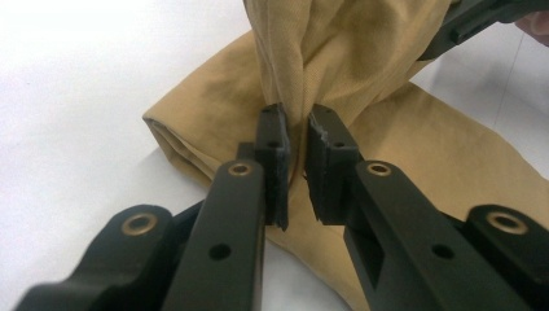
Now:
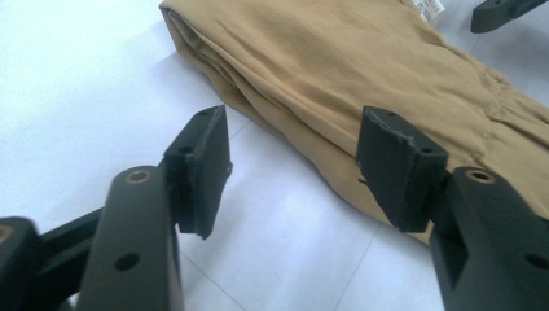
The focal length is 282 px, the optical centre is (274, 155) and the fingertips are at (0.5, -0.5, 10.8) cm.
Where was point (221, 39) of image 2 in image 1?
[210, 149]
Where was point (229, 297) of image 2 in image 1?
out of view
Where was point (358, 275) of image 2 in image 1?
out of view
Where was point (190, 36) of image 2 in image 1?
[179, 146]
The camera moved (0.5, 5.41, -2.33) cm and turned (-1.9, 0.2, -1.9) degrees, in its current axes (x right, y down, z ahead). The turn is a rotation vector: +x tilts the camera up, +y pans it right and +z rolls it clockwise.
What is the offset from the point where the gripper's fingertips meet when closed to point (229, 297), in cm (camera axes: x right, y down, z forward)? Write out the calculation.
Match in image 1: out of view, so can't triangulate
Depth by eye ~ 12.1 cm
Right of the camera = (x - centre x) * depth / focal length = (229 - 274) * 12.1 / 282 = -1.9 cm
Down from the camera = (y - centre y) * depth / focal length = (297 - 155) * 12.1 / 282 = 6.1 cm
From the fingertips = (right, down, depth) - fingertips = (-1.9, 6.1, 12.1) - (0.5, -0.5, 10.8) = (-2.4, 6.6, 1.3) cm
Would closing now pinch that exact spot? no
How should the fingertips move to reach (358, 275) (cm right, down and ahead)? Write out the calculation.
Match in image 1: out of view, so can't triangulate
Depth by eye ~ 13.7 cm
Right of the camera = (x - centre x) * depth / focal length = (358 - 274) * 13.7 / 282 = 4.1 cm
Down from the camera = (y - centre y) * depth / focal length = (275 - 155) * 13.7 / 282 = 5.8 cm
From the fingertips = (right, down, depth) - fingertips = (4.1, 5.8, 13.7) - (0.5, -0.5, 10.8) = (3.6, 6.3, 2.9) cm
Would closing now pinch that exact spot? no
